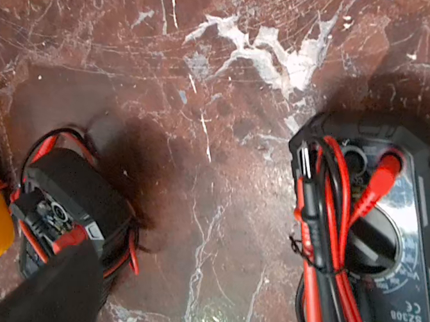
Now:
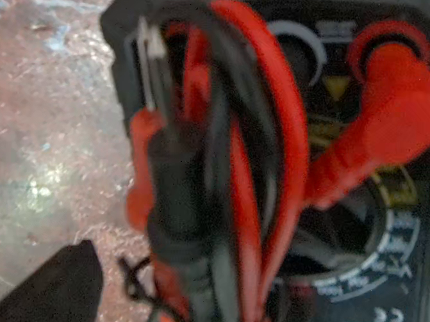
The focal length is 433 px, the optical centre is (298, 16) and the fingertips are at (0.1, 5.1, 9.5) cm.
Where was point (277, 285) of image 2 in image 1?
[358, 279]
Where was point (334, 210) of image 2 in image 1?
[379, 237]
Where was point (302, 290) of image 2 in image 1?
[369, 284]
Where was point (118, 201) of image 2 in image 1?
[287, 247]
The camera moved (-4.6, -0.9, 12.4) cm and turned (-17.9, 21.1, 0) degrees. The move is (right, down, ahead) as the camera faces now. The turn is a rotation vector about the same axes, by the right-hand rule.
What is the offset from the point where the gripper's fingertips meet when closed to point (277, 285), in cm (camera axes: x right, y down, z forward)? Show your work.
Match in image 1: (358, 279)
Lens distortion: small, but non-square pixels can throw off triangulation
Estimated depth ≈ 9.4 cm
Right of the camera ≈ -0.5 cm
Down from the camera ≈ 5.5 cm
From the fingertips = (right, down, depth) - fingertips = (-0.5, 5.5, 9.4) - (0.1, 5.1, 9.5) = (-0.6, 0.4, -0.1) cm
Is that point where the fingertips would close? yes
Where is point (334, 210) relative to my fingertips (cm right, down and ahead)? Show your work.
Match in image 1: (379, 237)
Lens distortion: small, but non-square pixels can throw off triangulation
Estimated depth ≈ 8.5 cm
Right of the camera ≈ 0.7 cm
Down from the camera ≈ 3.6 cm
From the fingertips = (right, down, depth) - fingertips = (0.7, 3.6, 8.5) - (0.1, 5.1, 9.5) = (0.6, -1.5, -1.0) cm
Is that point where the fingertips would close? maybe
